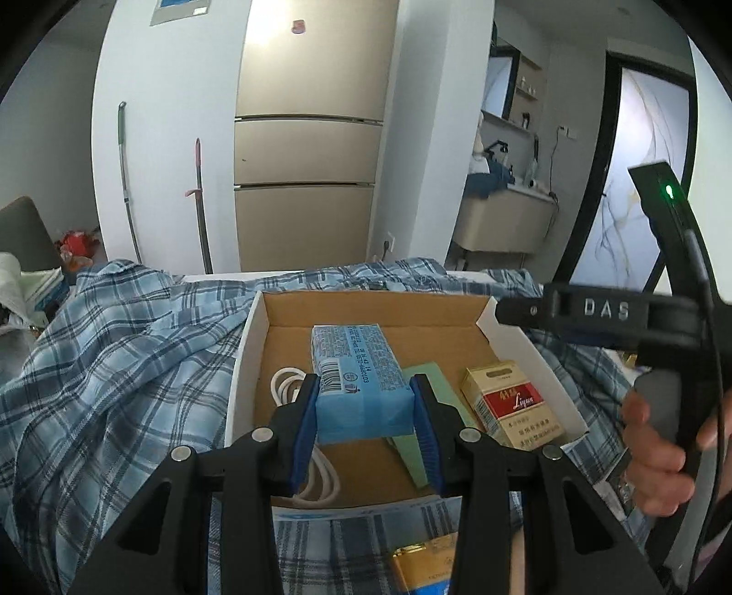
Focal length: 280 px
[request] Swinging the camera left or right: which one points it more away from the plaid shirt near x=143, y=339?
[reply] Right
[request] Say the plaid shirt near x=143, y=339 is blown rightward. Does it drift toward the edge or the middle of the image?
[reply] The middle
